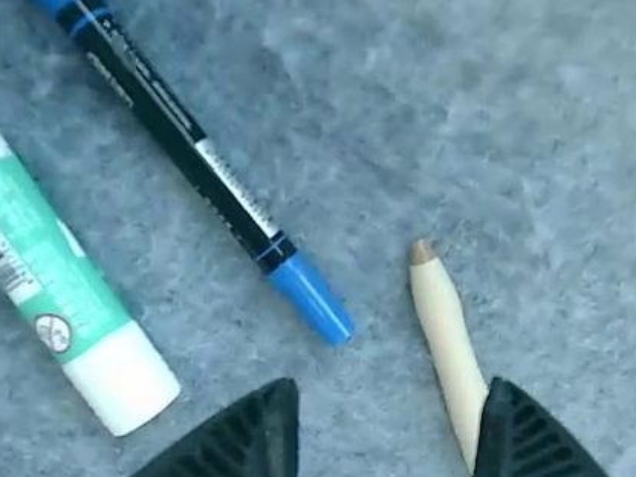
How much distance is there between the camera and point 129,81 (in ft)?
0.53

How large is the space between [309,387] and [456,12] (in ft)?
0.33

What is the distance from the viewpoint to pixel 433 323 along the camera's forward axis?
0.17m

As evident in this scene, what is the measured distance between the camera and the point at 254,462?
10.8 centimetres

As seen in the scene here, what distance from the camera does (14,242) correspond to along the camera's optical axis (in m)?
0.16

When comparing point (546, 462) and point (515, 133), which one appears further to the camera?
point (515, 133)

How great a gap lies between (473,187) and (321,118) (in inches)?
1.62

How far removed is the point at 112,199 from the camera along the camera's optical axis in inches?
6.78

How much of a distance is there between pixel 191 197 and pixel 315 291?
38 millimetres

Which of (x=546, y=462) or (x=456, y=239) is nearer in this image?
(x=546, y=462)

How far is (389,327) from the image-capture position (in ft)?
0.58

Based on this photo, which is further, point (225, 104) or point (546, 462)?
point (225, 104)

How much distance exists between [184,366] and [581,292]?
0.340ft

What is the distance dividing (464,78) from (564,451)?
9.7 centimetres

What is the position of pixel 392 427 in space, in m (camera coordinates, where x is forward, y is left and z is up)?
(0.180, -0.020, -0.050)

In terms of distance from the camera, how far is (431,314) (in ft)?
0.56

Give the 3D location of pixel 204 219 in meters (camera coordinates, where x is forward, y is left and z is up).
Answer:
(0.173, 0.028, 0.005)

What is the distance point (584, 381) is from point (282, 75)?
110mm

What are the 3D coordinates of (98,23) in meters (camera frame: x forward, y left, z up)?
(0.159, 0.049, 0.048)

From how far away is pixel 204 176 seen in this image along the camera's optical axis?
0.16 m

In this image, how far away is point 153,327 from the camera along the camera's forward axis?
0.18 m
